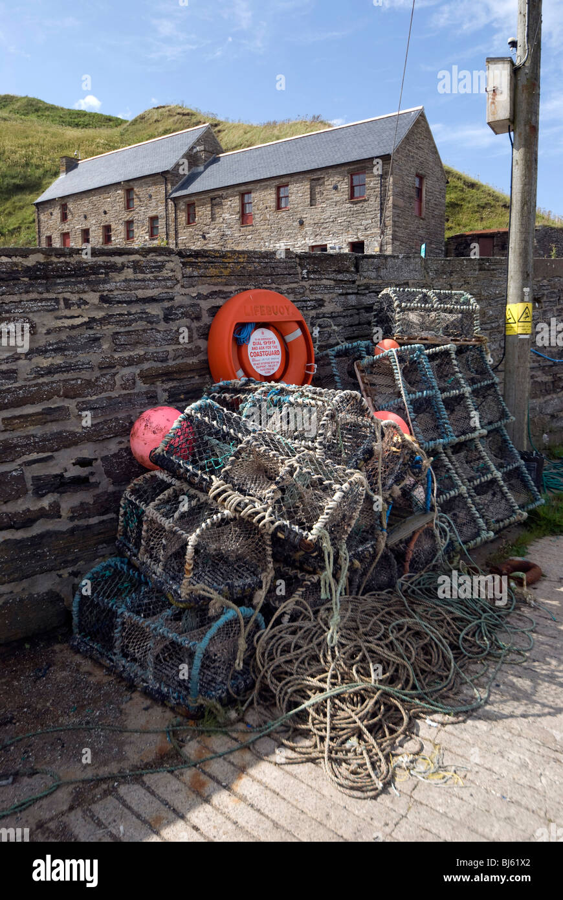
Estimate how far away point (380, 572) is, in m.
3.479
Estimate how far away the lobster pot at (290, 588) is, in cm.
305.5
